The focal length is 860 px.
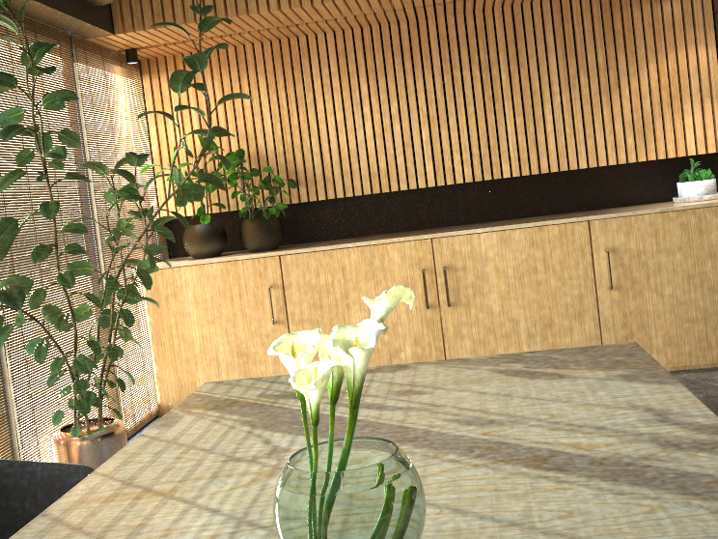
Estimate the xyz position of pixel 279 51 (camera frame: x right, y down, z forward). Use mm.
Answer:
(-692, -1892, 7366)

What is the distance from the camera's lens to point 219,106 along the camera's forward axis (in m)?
7.48

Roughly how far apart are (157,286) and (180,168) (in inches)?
45.3

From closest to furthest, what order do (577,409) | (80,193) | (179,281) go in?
(577,409)
(80,193)
(179,281)

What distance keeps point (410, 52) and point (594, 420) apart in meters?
5.47

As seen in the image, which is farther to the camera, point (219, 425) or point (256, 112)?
point (256, 112)

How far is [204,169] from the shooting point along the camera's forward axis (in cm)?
731

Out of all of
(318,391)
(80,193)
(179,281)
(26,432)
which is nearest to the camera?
(318,391)

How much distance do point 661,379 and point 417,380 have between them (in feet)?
2.91

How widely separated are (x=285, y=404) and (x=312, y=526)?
1.62 m

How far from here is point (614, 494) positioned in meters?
1.93

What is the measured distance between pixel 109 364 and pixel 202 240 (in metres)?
1.94

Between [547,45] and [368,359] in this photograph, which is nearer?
[368,359]

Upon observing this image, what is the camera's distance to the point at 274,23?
21.8 feet

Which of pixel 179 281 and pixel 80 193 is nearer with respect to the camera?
pixel 80 193

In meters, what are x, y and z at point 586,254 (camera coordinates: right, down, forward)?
(1.76, -0.12, 6.65)

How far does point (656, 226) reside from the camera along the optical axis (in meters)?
6.57

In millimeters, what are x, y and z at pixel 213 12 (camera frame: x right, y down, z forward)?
(-1075, -1904, 6258)

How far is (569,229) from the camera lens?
6.65 metres

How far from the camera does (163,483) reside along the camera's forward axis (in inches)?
94.3

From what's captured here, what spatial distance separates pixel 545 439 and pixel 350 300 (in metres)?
4.56

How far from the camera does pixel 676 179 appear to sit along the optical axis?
7289 mm

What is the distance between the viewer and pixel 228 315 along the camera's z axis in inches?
277
